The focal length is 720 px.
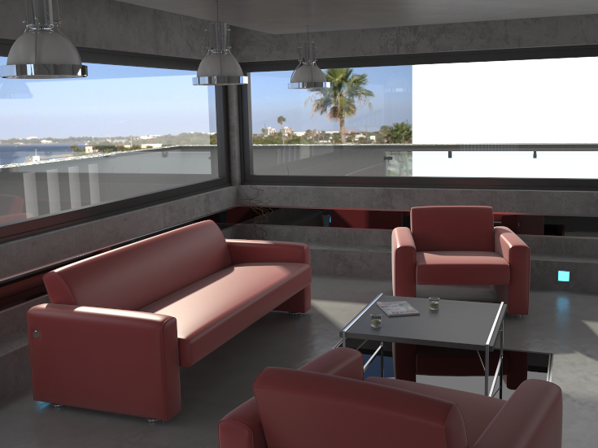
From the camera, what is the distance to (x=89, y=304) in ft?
15.9

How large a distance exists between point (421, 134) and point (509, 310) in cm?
255

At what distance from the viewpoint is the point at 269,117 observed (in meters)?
8.80

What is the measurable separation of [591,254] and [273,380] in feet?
18.7

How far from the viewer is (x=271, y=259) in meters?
6.65

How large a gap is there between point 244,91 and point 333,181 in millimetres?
1574

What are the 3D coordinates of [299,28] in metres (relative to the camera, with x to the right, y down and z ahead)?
(0.00, -1.85, 6.82)

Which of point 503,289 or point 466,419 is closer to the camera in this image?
point 466,419

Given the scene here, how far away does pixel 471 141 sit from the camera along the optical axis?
8.00 m

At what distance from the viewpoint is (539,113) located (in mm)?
7704

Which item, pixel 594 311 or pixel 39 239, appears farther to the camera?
pixel 594 311

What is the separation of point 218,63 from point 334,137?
3.83 m

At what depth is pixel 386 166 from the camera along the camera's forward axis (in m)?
8.39

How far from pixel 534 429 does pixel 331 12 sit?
3.85m

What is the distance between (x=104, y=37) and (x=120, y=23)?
0.97ft

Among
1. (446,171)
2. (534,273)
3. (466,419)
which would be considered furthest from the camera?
(446,171)

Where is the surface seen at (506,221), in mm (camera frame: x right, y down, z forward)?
(2242, -27, 7818)

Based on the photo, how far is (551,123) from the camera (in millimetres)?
7679

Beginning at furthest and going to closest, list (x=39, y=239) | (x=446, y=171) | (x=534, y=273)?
(x=446, y=171)
(x=534, y=273)
(x=39, y=239)

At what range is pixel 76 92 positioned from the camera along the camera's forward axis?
6.19 metres

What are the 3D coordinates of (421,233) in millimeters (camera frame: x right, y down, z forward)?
(1206, 96, 7140)

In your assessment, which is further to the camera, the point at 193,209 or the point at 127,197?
the point at 193,209

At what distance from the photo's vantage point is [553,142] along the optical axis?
770 centimetres
